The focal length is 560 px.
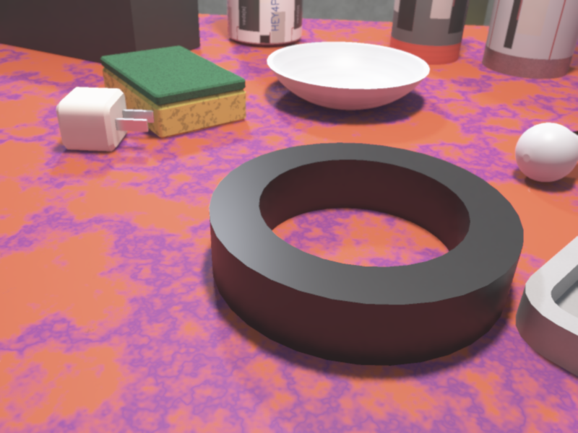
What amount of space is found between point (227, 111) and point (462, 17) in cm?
22.6

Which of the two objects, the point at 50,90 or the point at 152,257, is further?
the point at 50,90

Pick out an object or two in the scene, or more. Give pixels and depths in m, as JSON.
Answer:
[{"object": "bowl", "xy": [347, 72], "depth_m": 0.399}, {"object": "sponge", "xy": [176, 89], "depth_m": 0.301}]

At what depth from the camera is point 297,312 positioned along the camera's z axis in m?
0.164

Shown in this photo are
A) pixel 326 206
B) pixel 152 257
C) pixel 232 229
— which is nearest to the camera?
pixel 232 229

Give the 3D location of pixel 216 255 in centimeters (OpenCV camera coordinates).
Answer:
(-2.5, 1.3, 18.9)

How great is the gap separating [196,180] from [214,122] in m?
0.065

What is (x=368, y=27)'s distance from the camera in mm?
554

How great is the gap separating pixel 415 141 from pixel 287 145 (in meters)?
0.073

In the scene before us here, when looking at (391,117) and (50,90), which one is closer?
(391,117)

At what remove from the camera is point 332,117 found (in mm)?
342

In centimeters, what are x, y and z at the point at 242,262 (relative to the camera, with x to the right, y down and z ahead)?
(-1.4, 1.4, 17.0)

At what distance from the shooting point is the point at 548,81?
416 mm

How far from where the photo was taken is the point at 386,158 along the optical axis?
237 mm

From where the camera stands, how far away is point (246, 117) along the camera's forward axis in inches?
13.26

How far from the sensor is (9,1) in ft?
1.429

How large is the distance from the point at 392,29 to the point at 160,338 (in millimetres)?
364

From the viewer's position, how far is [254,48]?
0.473m
